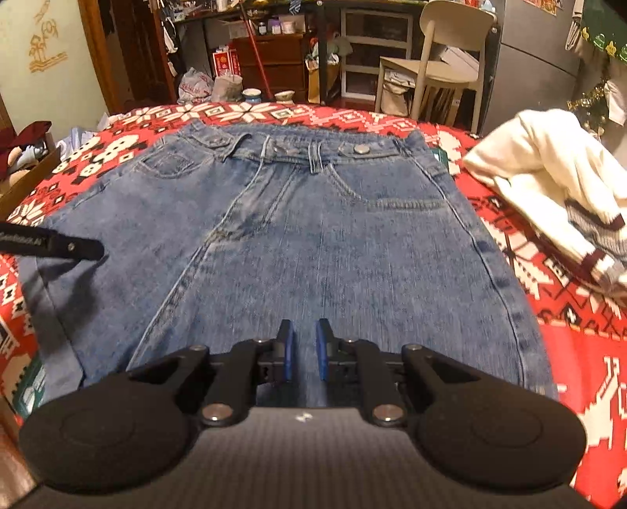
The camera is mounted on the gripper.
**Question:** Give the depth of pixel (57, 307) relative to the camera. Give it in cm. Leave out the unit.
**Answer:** 18.2

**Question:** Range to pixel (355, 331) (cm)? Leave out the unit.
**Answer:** 16.5

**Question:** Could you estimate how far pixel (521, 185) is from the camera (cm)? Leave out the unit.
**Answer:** 22.9

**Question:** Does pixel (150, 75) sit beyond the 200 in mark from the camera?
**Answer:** no

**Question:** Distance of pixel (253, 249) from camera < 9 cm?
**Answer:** no

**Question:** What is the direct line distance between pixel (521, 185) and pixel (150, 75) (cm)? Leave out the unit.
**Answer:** 286.9

